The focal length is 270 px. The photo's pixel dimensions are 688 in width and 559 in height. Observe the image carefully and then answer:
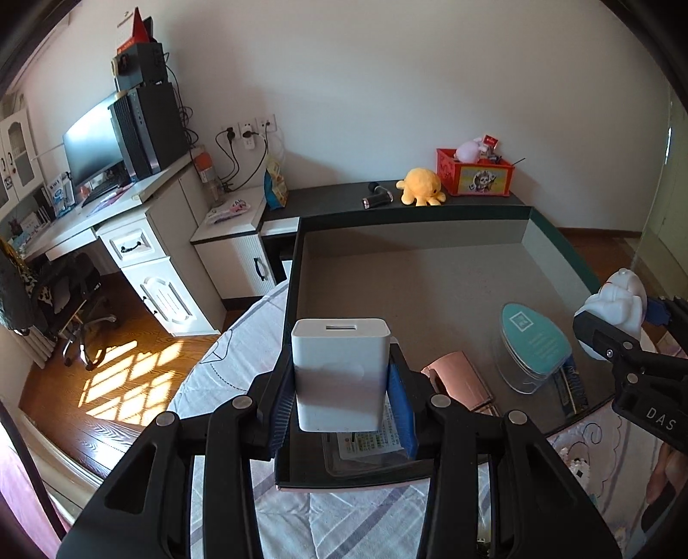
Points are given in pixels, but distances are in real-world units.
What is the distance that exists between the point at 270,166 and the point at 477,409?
42.45 inches

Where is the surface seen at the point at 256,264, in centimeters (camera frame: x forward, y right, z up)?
(102.1, -32.5, 7.6)

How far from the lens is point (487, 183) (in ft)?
3.199

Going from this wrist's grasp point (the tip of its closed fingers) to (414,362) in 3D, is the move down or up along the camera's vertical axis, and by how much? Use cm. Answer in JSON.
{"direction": "down", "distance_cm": 2.5}

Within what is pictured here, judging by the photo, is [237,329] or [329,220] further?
[329,220]

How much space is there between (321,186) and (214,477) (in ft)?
4.100

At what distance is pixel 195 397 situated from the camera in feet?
0.595

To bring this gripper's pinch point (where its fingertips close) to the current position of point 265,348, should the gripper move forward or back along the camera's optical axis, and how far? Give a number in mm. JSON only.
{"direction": "forward", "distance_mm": 84}

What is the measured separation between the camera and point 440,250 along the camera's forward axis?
0.923ft

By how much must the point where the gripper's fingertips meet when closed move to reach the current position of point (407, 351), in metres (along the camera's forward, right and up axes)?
(0.066, 0.054, -0.018)

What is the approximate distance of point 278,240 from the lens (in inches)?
38.93

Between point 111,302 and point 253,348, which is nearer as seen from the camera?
point 253,348

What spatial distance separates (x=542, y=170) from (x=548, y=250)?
4.709 feet

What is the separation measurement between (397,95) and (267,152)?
625 mm

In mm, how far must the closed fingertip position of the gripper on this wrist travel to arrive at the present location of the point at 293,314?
60

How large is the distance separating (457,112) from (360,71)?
0.476 m

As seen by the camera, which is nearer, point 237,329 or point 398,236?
point 237,329

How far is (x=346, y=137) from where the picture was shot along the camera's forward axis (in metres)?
1.038

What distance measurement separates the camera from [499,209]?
0.823 ft

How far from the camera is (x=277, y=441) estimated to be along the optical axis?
0.068 m

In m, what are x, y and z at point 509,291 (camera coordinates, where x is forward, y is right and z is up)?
(0.228, 0.173, -0.009)

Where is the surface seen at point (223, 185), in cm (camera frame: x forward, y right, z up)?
(112.6, -55.0, 46.9)

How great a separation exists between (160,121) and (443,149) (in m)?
1.231

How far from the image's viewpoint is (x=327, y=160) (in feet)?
3.639

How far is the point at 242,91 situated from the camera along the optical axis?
2.797 feet

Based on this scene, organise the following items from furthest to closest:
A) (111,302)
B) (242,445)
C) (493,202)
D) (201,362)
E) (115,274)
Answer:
(115,274), (111,302), (493,202), (201,362), (242,445)

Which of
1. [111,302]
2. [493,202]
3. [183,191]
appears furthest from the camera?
[111,302]
